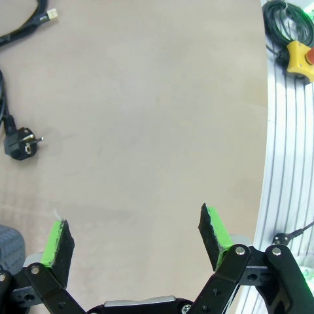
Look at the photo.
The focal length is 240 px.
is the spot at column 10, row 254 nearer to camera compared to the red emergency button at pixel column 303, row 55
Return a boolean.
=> True
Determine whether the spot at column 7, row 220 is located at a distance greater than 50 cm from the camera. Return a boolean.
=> False
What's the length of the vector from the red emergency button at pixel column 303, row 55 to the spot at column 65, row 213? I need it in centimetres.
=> Roughly 55.4 cm
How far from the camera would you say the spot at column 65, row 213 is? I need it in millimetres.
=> Roughly 275 mm
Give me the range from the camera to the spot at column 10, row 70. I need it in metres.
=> Roughly 0.276 m
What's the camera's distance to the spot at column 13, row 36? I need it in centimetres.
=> Roughly 26.6 cm
